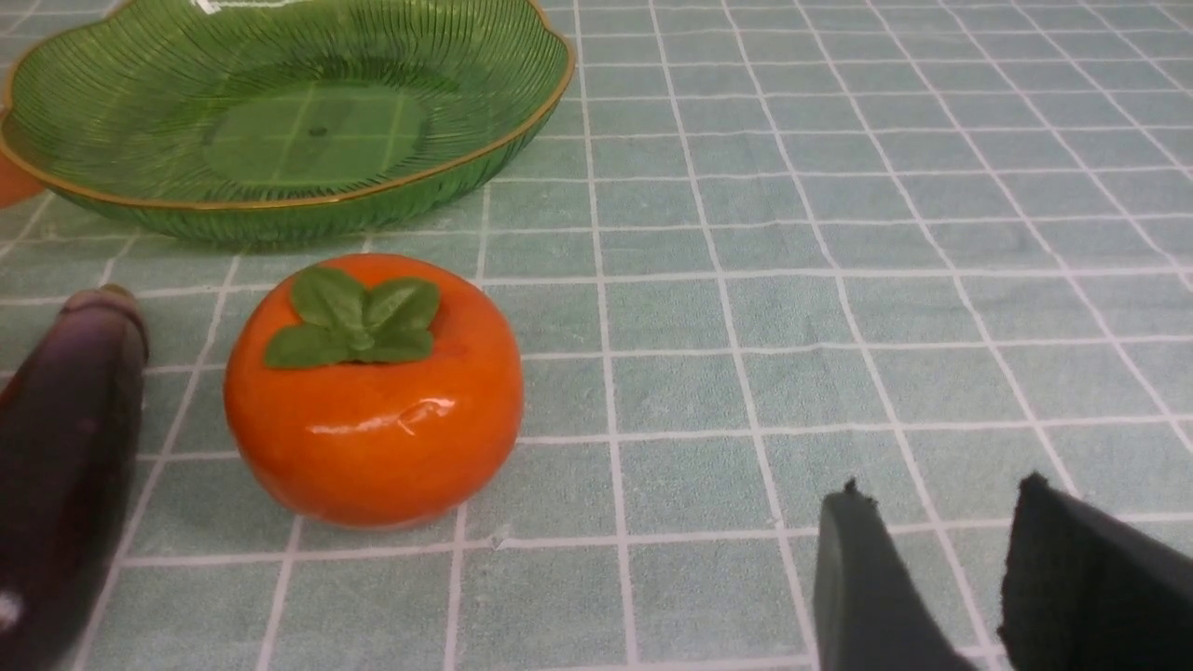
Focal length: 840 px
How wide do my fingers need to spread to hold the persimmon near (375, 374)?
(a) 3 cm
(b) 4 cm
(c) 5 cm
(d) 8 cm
d
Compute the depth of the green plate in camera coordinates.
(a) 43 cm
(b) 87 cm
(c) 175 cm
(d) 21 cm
a
